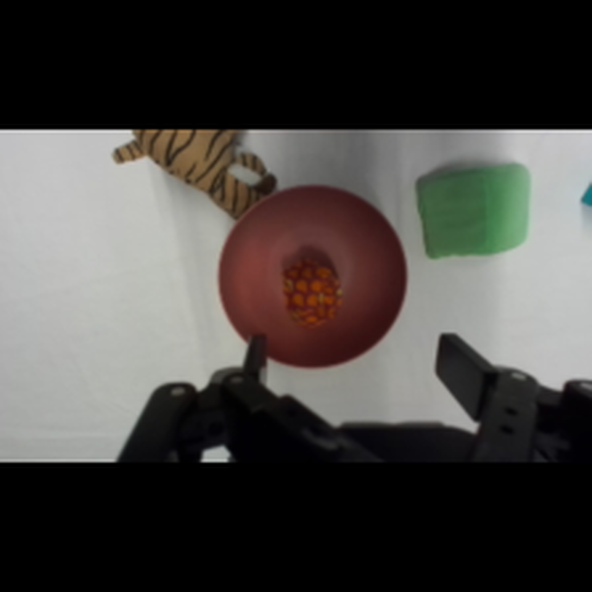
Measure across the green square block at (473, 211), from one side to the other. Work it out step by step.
Physical size: about 7.7 cm
Opposite edges: (472, 168), (476, 255)
Apparent size = sqrt((476 - 472)^2 + (255 - 168)^2) = 87 px
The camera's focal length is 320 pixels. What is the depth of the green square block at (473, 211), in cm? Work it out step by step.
Depth = focal length * physical size / apparent size = 320 * 7.7 / 87 = 28.3 cm
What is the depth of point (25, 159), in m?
0.329
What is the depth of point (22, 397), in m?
0.409
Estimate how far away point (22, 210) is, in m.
0.343
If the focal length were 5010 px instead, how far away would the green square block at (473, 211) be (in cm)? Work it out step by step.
Depth = focal length * physical size / apparent size = 5010 * 7.7 / 87 = 443.4 cm
